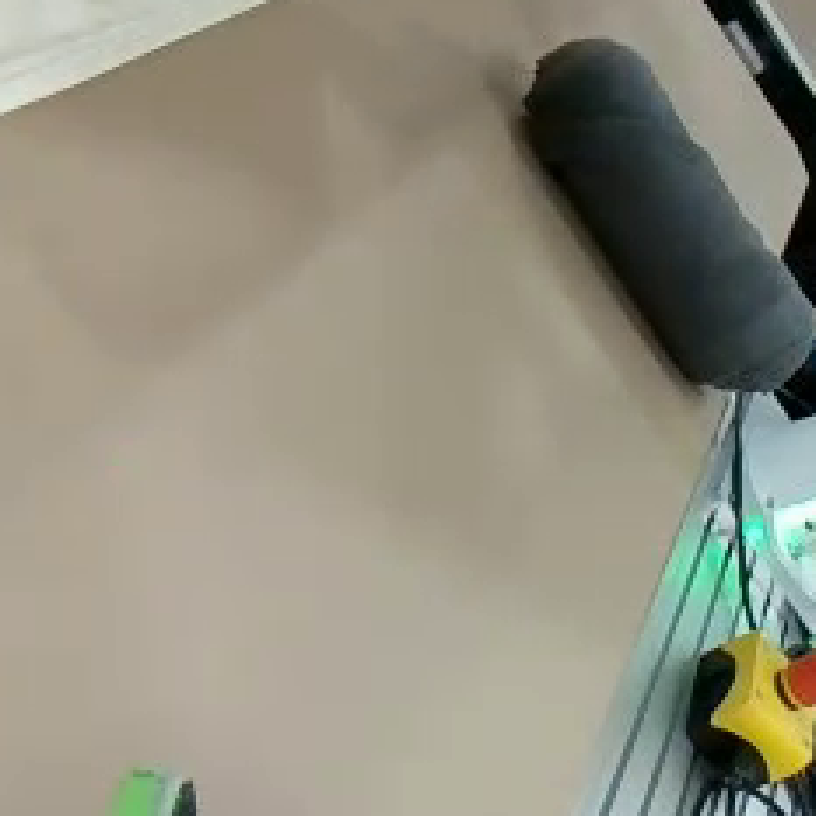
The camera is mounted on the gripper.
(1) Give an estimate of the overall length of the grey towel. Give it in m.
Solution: 0.216 metres
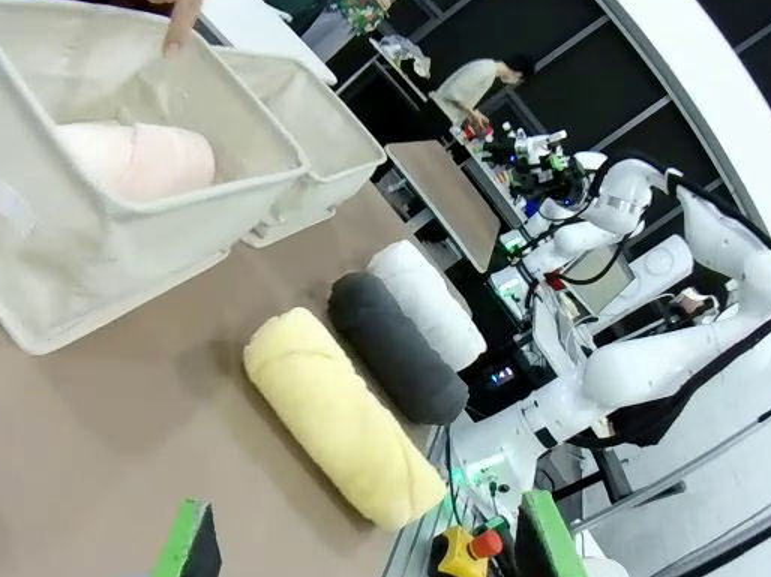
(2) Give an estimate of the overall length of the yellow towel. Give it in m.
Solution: 0.212 metres
